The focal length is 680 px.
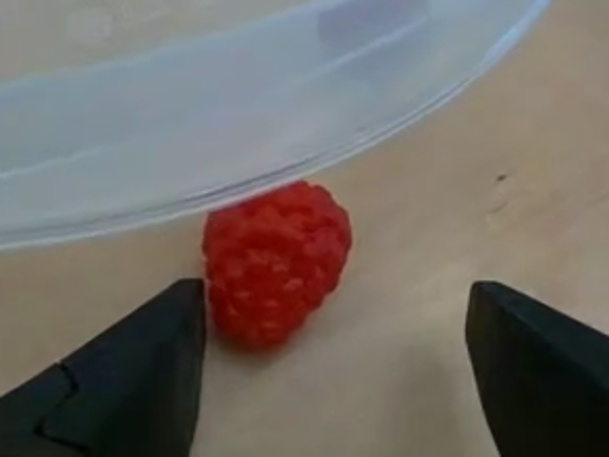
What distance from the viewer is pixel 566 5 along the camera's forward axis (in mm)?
162

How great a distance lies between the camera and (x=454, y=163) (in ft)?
0.430

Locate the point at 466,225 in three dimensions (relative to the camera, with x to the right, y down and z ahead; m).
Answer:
(0.029, -0.001, 0.126)

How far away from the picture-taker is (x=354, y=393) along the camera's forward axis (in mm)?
105

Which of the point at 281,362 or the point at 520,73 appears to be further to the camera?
the point at 520,73

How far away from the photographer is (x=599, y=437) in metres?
0.064

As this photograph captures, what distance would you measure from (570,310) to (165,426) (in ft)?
0.258

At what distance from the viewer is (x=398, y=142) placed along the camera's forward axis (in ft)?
0.423

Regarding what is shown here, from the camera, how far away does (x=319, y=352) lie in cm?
10.6

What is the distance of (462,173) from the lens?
0.130 metres

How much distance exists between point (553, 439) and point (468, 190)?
0.065 metres

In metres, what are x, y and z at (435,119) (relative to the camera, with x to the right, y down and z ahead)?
(0.026, -0.022, 0.134)

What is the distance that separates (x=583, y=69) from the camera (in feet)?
0.506

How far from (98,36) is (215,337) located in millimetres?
61

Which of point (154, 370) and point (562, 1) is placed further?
point (562, 1)

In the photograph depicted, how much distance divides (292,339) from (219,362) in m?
0.012

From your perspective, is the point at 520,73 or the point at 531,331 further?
the point at 520,73

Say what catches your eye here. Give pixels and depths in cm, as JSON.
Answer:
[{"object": "red raspberry", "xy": [277, 262], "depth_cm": 10.2}]
